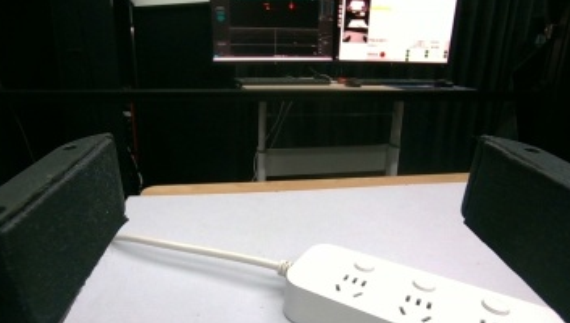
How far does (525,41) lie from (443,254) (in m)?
2.933

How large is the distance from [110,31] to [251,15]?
0.650 metres

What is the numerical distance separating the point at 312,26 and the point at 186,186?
1.429m

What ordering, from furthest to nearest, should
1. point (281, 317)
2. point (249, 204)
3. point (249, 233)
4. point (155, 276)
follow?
point (249, 204) → point (249, 233) → point (155, 276) → point (281, 317)

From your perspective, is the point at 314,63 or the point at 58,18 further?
the point at 314,63

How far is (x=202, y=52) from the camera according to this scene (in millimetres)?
1769

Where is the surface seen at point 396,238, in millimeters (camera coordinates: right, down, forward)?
(119, 82, 380)

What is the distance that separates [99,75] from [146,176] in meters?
0.862

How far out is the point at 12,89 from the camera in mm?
1073

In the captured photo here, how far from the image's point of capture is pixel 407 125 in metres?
2.686

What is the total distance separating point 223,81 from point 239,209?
144.9 cm

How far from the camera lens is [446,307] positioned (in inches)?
8.99

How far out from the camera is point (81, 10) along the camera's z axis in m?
1.227

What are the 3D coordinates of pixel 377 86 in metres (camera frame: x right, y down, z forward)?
(0.400, -0.328, 1.553)

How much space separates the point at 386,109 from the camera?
7.343ft

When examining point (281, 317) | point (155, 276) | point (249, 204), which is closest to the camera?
point (281, 317)

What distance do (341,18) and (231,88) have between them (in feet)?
2.190

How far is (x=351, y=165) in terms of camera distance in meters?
2.077

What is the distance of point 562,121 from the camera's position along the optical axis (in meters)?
1.452

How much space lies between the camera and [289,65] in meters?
1.916

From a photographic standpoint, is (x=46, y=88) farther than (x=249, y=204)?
Yes

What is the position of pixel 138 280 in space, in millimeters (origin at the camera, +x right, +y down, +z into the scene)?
(-125, 101, 290)

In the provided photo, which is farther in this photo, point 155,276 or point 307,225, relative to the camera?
point 307,225
